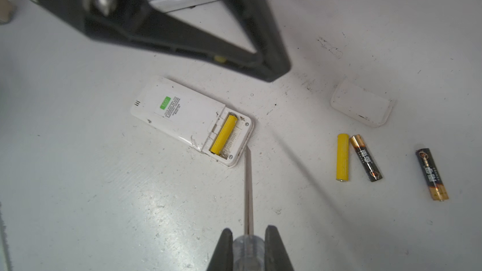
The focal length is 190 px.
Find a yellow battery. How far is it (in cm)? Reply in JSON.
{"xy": [228, 125], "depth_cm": 20.7}
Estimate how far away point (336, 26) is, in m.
0.248
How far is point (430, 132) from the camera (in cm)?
19.0
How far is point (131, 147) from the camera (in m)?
0.225
